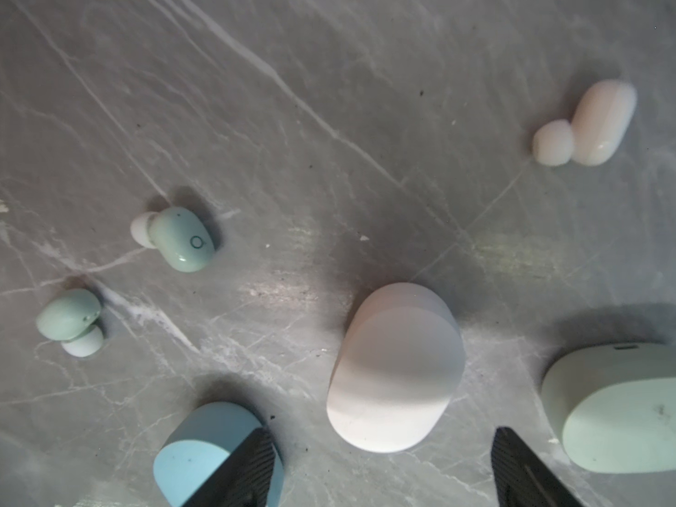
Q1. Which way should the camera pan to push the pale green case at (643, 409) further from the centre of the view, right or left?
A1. left

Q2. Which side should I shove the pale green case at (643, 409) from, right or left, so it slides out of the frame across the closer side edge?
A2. left

